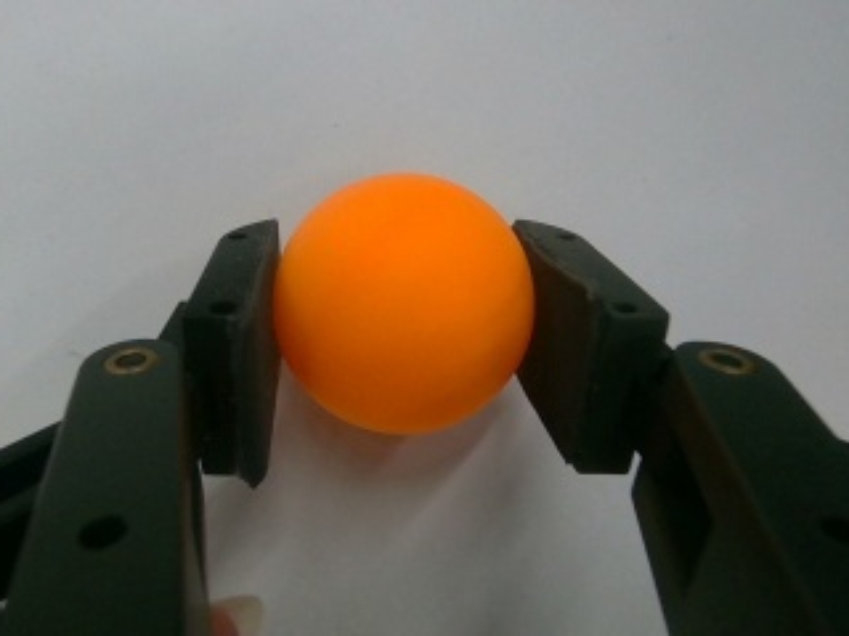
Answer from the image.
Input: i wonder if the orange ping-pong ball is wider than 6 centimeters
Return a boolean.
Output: false
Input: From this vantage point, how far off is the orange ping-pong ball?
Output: ~8.0 centimeters
